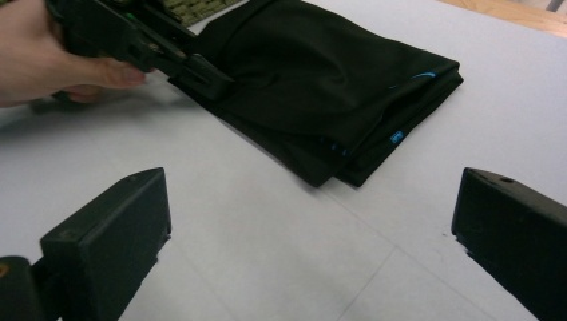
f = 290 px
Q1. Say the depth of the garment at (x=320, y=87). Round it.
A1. About 0.23 metres.

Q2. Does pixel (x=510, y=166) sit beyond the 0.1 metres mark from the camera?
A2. yes

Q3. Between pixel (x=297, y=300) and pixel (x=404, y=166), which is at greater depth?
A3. Pixel (x=404, y=166) lies farther out.

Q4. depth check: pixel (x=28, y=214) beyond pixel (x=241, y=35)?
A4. no

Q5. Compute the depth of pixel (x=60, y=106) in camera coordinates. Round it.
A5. Somewhere near 0.27 metres.

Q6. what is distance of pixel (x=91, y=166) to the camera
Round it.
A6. Around 0.23 metres.

